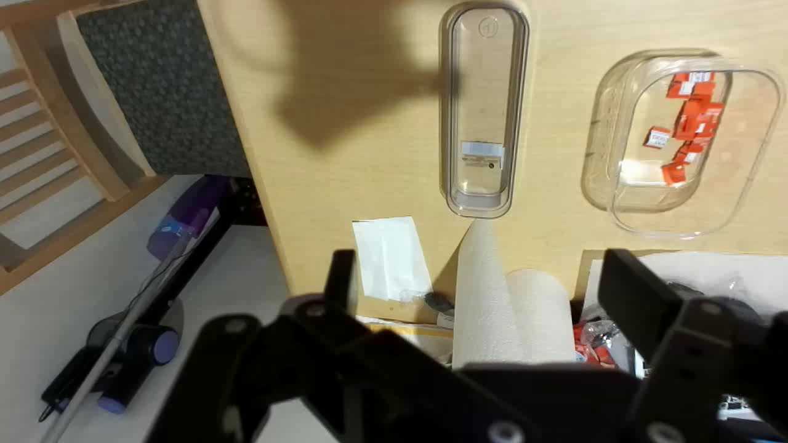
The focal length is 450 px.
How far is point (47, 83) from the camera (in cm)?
100.0
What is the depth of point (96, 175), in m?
1.11
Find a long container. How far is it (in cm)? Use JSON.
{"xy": [486, 104], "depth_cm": 54.6}
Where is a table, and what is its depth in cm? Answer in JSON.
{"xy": [394, 179], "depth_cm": 63.4}
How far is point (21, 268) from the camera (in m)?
1.00
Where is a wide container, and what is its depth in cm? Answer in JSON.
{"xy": [655, 107], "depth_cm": 50.5}
